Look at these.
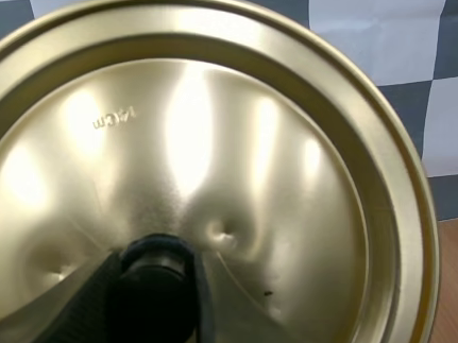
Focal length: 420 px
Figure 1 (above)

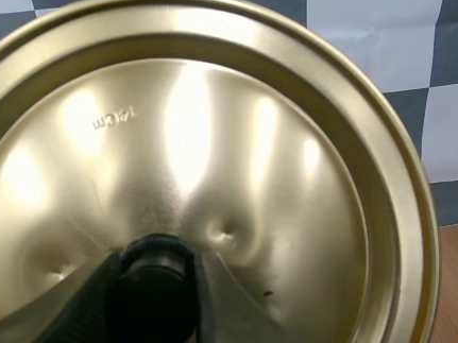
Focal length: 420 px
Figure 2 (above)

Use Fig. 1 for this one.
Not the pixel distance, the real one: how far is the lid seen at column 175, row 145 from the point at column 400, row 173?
The distance is about 8.1 cm.
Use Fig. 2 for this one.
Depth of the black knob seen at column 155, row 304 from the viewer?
Depth: 11.0 cm.
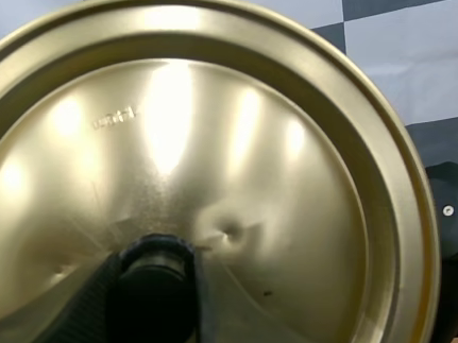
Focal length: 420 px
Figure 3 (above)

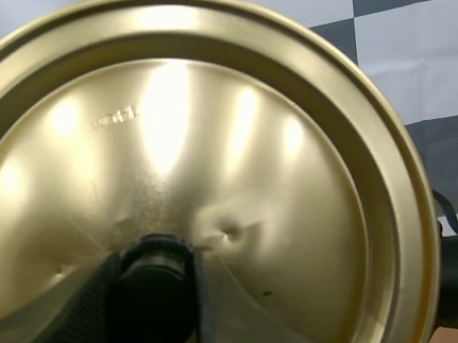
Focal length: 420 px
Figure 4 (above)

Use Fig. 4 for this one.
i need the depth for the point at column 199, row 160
15.3 cm or so.
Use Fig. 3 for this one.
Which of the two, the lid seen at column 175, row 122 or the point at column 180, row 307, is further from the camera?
Looks like the lid seen at column 175, row 122.
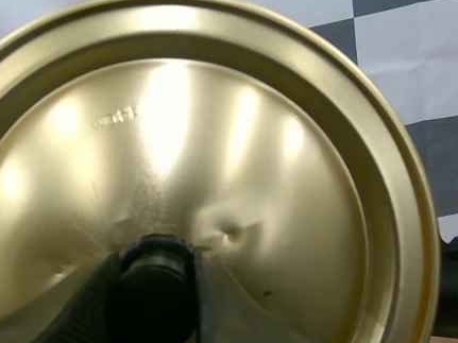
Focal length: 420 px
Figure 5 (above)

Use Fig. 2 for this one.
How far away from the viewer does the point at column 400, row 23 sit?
It's about 50.7 cm away.
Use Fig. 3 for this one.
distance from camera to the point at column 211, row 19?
The depth is 14.3 cm.
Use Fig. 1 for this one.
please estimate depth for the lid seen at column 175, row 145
Close to 15.0 cm.
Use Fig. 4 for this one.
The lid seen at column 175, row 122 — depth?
It's roughly 15.3 cm from the lens.
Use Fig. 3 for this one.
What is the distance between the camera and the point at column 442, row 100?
I'd estimate 57.1 cm.
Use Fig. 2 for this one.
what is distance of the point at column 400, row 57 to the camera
Roughly 52.9 cm from the viewpoint.
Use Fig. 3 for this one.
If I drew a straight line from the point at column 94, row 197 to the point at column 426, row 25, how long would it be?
approx 52.6 cm
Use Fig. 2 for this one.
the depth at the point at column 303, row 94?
The camera is 15.3 cm from the point at column 303, row 94.
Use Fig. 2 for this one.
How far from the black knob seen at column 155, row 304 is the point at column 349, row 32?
My estimate is 47.8 cm.
